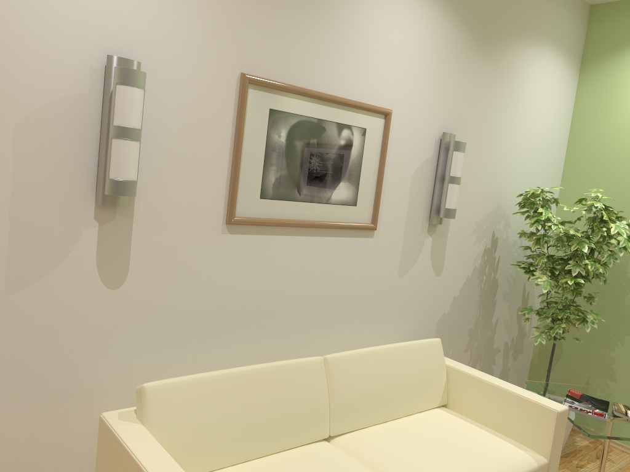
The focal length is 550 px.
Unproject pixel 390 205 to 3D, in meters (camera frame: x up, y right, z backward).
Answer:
(0.18, 0.45, -3.25)

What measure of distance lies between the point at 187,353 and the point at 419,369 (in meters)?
1.30

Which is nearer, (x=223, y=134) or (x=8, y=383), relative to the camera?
(x=8, y=383)

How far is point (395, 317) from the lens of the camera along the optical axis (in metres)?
3.44

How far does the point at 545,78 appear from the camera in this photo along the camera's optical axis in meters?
4.08

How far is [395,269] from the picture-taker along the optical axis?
3365 mm

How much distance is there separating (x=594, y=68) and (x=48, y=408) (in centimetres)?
437

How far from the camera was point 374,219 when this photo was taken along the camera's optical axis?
10.3 ft

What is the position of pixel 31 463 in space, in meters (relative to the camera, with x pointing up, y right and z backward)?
(-0.91, -1.13, -2.18)

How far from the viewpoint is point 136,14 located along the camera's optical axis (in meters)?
2.16

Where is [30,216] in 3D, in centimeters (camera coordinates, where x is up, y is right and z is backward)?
(7, -106, -203)

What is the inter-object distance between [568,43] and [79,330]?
4.00 meters

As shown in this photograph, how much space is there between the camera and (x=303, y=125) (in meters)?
2.75

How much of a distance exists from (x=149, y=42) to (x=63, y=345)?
127 centimetres

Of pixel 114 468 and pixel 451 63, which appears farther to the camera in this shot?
pixel 451 63

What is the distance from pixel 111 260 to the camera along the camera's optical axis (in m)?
2.25

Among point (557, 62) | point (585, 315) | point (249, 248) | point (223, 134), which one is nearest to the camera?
point (223, 134)

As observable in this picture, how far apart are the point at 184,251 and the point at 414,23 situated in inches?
73.4

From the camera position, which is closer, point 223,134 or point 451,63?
point 223,134

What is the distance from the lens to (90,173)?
2143 mm

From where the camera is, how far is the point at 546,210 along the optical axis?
3703 millimetres

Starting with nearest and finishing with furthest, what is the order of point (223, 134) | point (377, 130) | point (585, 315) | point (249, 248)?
1. point (223, 134)
2. point (249, 248)
3. point (377, 130)
4. point (585, 315)

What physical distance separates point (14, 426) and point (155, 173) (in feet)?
3.72
